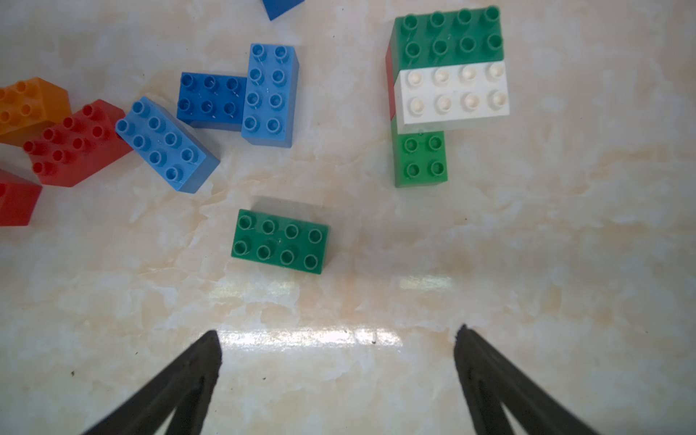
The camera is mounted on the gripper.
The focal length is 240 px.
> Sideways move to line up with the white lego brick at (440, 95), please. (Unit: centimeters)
right: 6.2 cm
